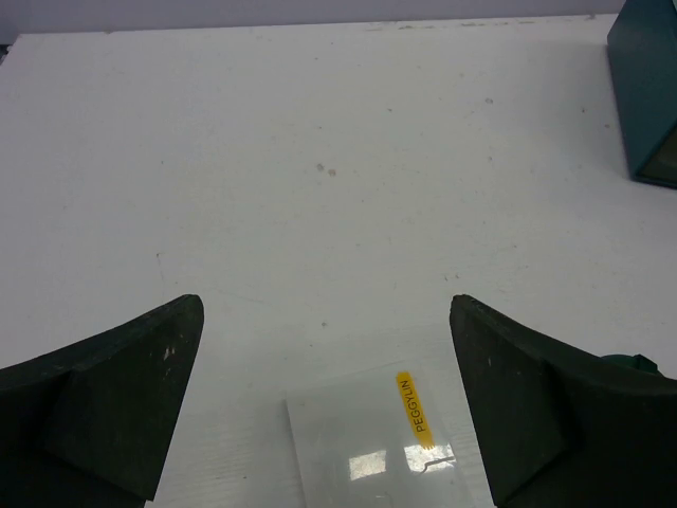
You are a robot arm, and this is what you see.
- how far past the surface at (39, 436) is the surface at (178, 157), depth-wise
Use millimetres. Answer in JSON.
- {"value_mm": 264}
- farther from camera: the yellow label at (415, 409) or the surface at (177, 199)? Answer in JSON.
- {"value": "surface at (177, 199)"}
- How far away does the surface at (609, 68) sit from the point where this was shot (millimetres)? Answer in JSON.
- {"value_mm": 428}
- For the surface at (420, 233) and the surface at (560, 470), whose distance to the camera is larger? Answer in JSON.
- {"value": "surface at (420, 233)"}
